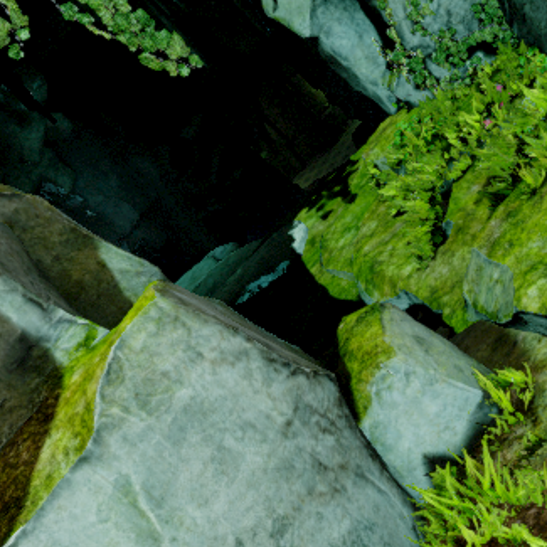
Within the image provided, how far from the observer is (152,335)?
279 centimetres

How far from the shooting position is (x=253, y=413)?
291cm

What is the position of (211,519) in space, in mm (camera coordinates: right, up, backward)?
(-311, -1215, -2547)

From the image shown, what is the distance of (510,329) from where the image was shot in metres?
4.63

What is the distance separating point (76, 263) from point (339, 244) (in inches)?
243

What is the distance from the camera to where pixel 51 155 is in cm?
2278

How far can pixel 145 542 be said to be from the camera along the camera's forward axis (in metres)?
2.36

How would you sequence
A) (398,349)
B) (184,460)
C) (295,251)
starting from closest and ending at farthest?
1. (184,460)
2. (398,349)
3. (295,251)

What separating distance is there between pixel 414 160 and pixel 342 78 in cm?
282

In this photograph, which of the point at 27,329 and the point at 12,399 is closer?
the point at 12,399

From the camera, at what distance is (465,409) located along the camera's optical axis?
397 cm

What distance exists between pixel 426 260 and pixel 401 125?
9.35ft

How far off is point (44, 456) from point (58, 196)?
77.7 feet

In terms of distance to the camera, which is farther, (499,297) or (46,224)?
(499,297)

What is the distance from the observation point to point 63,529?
89.9 inches

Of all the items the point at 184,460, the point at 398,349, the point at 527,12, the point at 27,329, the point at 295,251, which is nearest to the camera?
the point at 184,460

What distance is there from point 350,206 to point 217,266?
6433 mm

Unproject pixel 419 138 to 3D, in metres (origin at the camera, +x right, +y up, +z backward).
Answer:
(1.93, 1.77, -7.53)

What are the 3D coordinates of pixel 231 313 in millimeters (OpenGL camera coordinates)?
(-390, -379, -4798)

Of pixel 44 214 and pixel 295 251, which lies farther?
pixel 295 251

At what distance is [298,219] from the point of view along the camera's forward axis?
1293 centimetres

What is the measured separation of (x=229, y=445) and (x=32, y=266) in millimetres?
1939

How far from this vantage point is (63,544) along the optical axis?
2274mm
